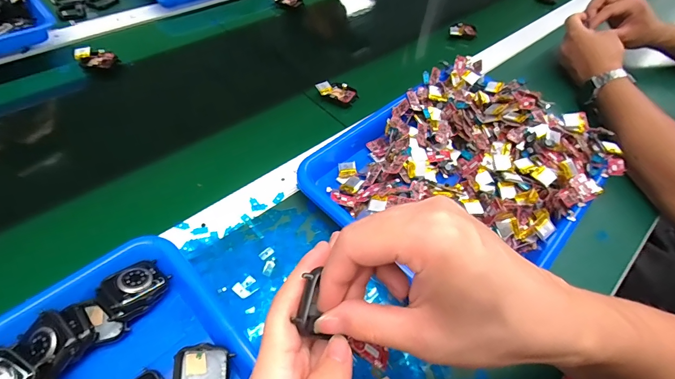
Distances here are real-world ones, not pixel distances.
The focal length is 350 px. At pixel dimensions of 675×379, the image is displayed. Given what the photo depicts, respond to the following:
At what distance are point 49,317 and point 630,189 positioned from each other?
0.624 m

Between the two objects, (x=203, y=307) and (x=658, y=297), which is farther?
(x=658, y=297)

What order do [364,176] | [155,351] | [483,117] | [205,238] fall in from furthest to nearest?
[483,117], [364,176], [205,238], [155,351]

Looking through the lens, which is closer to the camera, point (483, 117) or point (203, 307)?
point (203, 307)

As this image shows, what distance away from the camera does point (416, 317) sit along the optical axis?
0.559ft

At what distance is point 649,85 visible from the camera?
0.665m

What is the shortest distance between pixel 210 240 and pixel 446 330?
0.844 feet

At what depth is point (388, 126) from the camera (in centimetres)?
42.4

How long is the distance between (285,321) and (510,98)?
1.303 ft

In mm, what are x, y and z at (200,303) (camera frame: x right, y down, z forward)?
(-114, 94, 290)

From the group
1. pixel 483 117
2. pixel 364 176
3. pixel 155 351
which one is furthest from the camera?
pixel 483 117

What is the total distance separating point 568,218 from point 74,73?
656mm

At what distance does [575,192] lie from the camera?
1.224 ft

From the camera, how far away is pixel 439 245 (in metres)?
0.152

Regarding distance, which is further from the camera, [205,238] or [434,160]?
[434,160]

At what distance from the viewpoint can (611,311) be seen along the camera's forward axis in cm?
20.2

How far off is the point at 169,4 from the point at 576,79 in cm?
68.1

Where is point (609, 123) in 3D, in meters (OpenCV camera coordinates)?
(0.383, -0.093, 0.486)

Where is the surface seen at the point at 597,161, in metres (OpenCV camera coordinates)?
(0.301, -0.033, 0.399)

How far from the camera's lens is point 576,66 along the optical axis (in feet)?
1.758

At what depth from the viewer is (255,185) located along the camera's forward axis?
0.392 metres

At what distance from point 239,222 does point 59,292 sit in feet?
0.503

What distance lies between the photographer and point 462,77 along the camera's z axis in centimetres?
49.4
